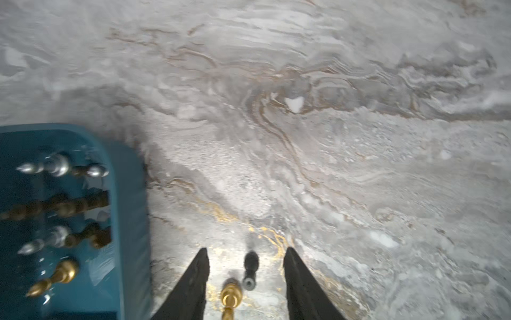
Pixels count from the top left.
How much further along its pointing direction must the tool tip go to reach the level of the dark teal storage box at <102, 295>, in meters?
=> 0.060
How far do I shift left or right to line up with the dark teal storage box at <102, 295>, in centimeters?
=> left 17.9
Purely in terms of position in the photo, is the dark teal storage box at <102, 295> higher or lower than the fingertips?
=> lower
